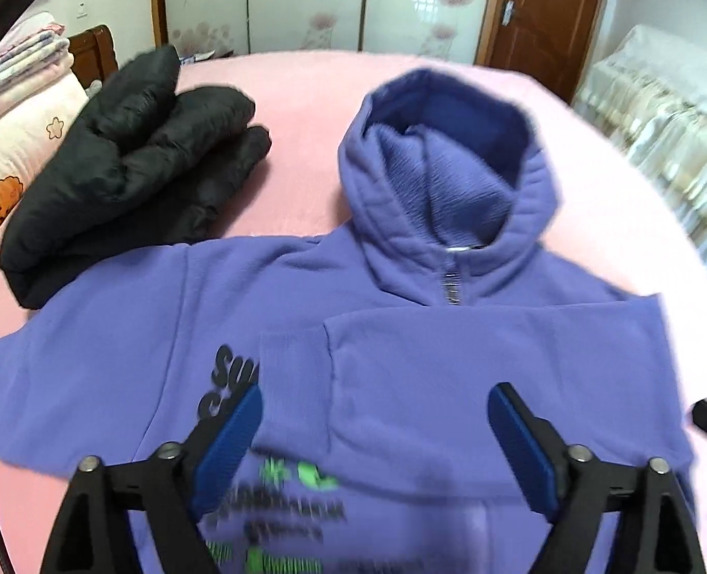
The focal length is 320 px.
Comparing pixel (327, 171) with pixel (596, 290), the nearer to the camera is pixel (596, 290).
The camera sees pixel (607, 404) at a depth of 175 millimetres.
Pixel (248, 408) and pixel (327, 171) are 334 millimetres apart.
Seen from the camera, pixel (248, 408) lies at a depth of 96 millimetres.
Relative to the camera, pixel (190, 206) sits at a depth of 254 millimetres.
